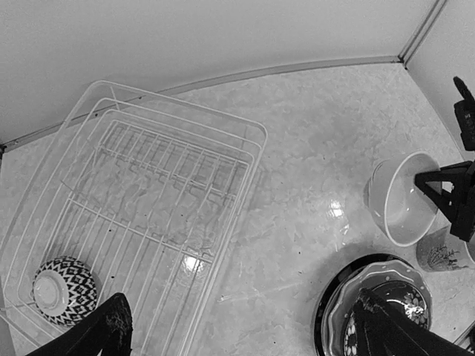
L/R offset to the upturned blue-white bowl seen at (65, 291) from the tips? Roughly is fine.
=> 0.24 meters to the left
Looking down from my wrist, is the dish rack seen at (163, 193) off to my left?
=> yes
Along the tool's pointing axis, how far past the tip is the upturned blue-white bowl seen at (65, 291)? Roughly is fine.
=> 0.13 meters
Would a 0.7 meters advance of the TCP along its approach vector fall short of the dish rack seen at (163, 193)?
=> no
